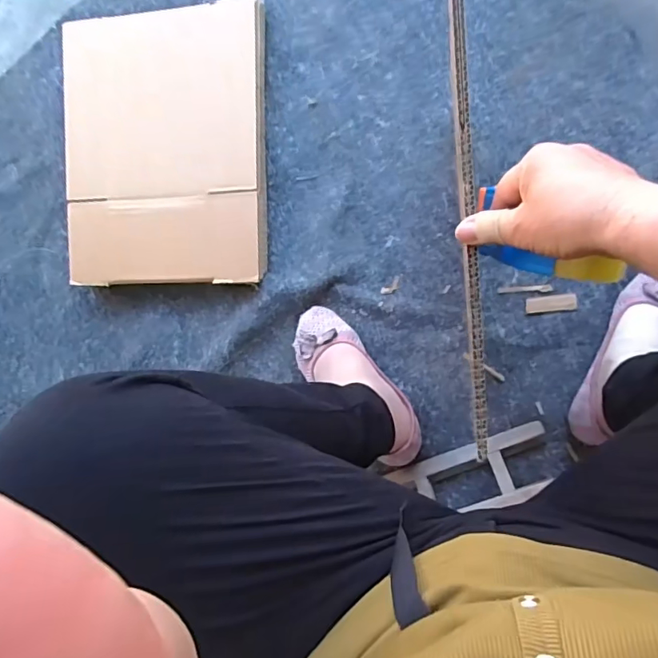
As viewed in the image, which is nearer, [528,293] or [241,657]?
[241,657]

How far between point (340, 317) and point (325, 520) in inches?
14.45

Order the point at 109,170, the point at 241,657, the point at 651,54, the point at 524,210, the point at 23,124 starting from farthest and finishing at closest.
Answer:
1. the point at 23,124
2. the point at 109,170
3. the point at 651,54
4. the point at 241,657
5. the point at 524,210

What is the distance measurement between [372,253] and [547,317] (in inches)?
9.88

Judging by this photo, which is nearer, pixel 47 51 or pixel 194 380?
pixel 194 380

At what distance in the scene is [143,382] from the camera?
14.01 inches

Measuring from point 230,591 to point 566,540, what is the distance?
0.235 metres

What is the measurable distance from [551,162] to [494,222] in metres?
0.056

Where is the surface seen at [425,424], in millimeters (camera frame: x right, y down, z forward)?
(138, 135, 691)

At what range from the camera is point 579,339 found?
0.633m

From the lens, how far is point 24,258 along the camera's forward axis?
2.766ft

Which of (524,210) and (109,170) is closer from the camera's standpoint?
(524,210)

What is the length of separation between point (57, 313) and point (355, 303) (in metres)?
0.490

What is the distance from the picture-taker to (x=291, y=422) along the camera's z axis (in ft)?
1.595

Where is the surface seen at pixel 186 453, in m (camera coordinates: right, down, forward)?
(-0.096, 0.085, 0.344)

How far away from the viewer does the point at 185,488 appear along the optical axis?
13.30 inches

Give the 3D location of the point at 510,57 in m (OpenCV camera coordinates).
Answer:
(0.244, -0.363, 0.651)

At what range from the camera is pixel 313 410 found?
503 mm

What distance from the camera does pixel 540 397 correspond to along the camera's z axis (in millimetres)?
648

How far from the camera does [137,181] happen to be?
29.20 inches

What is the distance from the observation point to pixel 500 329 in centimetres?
65.2

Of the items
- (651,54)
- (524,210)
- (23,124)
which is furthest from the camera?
(23,124)

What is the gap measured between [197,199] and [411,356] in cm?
37.3
